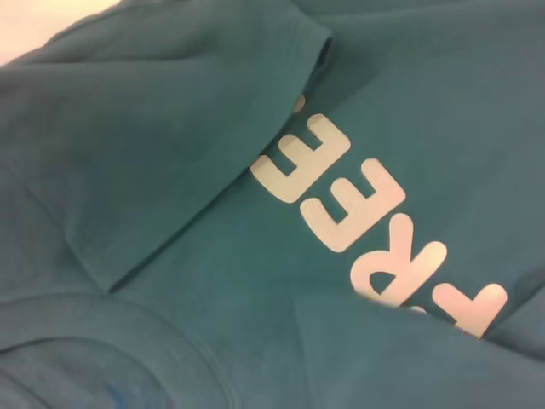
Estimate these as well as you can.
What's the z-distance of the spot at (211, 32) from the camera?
30.3 cm
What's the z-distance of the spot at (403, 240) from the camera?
27.0 cm
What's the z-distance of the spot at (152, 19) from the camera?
31.2 cm
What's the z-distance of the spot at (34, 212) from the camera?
28.8 cm
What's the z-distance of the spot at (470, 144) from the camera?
28.6 cm
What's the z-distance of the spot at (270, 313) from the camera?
26.2 cm
